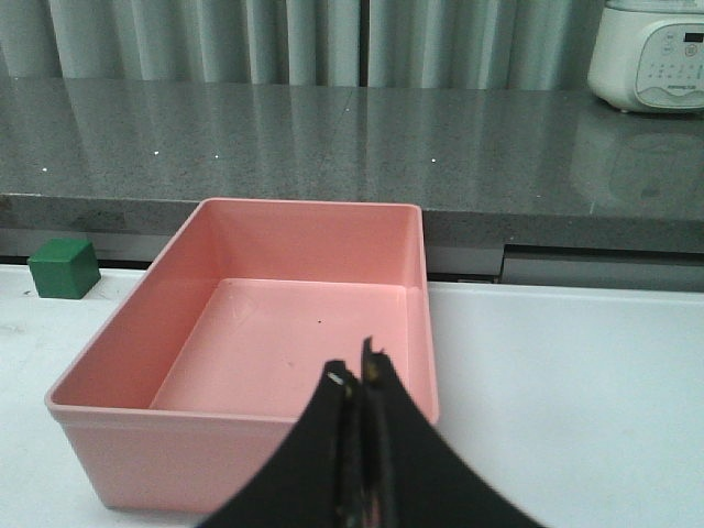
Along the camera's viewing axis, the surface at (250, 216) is 23.5 inches out.
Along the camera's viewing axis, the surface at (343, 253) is 24.0 inches out.
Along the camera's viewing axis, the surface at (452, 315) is 22.9 inches out.
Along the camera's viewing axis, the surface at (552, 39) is 42.6 inches out.
